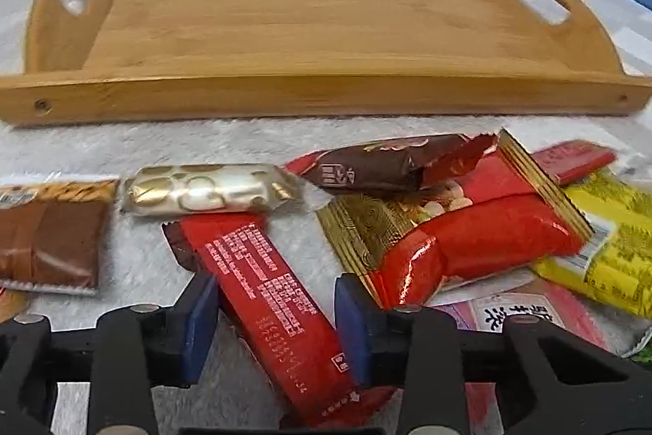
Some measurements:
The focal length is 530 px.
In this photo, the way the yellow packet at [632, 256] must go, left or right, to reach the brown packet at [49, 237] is left.
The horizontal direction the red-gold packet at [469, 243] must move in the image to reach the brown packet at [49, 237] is left.
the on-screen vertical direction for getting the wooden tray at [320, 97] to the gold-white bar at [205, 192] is down
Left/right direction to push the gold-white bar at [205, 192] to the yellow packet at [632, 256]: right.
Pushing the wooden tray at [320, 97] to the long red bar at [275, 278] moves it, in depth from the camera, closer
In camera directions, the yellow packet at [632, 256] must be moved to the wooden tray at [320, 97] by 11 cm left, 6 cm up and 9 cm forward.
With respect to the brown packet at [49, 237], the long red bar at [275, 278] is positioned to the right in the frame.
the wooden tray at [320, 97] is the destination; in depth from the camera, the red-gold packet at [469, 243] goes farther
